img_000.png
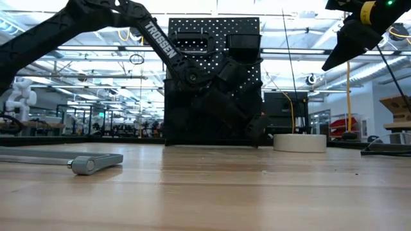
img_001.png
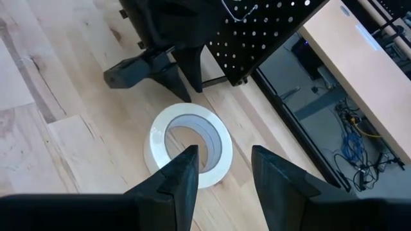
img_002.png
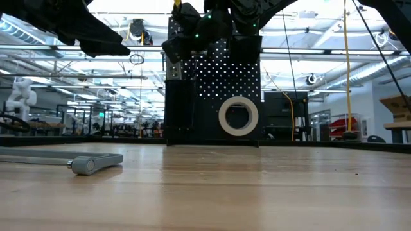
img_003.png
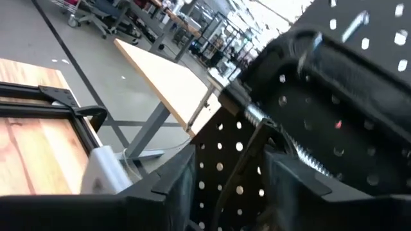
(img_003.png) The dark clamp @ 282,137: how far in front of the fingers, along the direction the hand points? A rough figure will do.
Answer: 3 centimeters
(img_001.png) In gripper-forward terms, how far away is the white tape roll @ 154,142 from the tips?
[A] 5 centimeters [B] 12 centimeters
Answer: B
